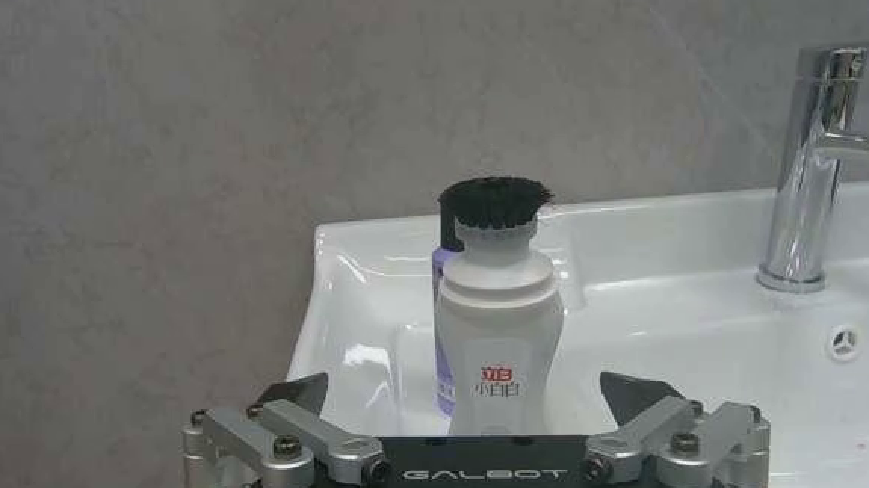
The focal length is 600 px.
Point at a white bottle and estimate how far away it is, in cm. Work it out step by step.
Position in the image: (496, 351)
Edge pixels: (436, 305), (562, 305)
Size in the image = 562 - 436 = 126 px
True size ≈ 4.1 cm
Depth = focal length · true size / size in the image = 600 · 4.1 / 126 = 19.5 cm
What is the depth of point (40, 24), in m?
0.438
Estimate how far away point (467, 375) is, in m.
0.197
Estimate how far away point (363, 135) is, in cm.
49.1
